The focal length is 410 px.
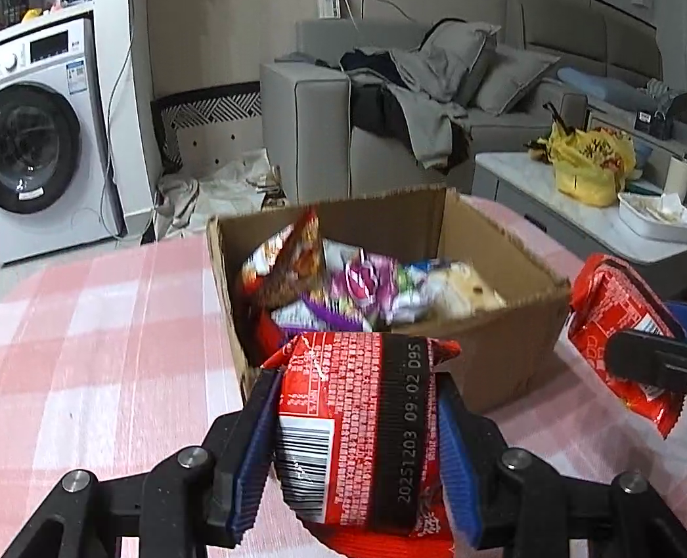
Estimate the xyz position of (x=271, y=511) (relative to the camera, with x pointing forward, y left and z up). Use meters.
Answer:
(0.278, 0.057, -0.183)

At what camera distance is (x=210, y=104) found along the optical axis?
2275 mm

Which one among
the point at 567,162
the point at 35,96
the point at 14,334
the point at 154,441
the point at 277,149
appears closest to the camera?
the point at 154,441

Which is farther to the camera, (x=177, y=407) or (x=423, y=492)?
(x=177, y=407)

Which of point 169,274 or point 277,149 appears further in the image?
point 277,149

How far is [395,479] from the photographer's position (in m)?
0.09

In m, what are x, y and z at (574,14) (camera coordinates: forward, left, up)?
(2.516, -1.978, 2.286)

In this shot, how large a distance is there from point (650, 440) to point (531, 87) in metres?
2.32

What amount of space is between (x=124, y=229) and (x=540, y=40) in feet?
10.66

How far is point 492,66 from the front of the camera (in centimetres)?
198.0

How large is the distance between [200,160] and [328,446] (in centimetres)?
264.7

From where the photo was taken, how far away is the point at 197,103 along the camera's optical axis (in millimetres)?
2238

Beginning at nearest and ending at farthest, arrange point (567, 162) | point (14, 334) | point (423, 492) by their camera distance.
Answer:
point (423, 492) → point (14, 334) → point (567, 162)

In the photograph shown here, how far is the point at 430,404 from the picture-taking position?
3.98 inches

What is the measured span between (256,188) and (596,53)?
325.8cm

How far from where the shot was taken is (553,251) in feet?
1.90

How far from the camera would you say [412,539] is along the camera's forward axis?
3.45 inches

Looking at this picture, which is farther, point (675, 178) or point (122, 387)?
point (675, 178)

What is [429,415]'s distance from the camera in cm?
10.0

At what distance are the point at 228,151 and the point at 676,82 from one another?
187.97 inches

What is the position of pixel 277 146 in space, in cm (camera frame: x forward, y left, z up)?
(206.5, 35.5, 70.6)

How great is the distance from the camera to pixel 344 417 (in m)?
0.10

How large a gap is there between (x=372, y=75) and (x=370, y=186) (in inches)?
21.91
